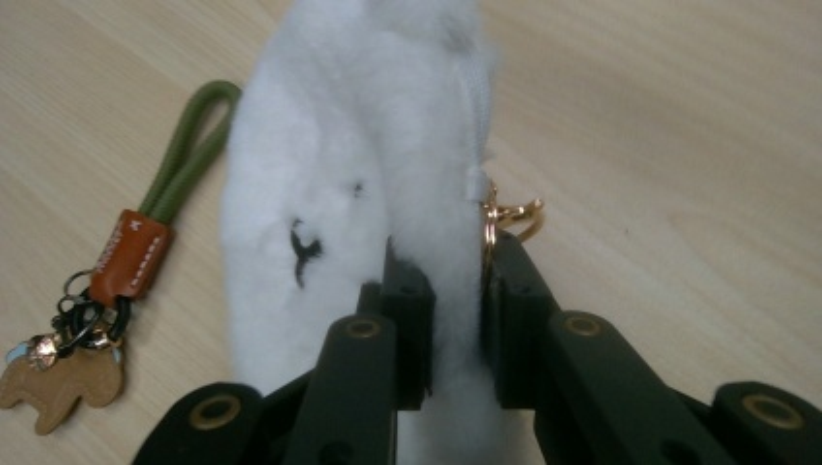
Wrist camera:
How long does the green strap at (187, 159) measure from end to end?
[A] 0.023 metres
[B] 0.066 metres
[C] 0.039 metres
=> [B] 0.066 metres
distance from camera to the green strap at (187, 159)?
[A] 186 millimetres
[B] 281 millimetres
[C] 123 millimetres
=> [A] 186 millimetres
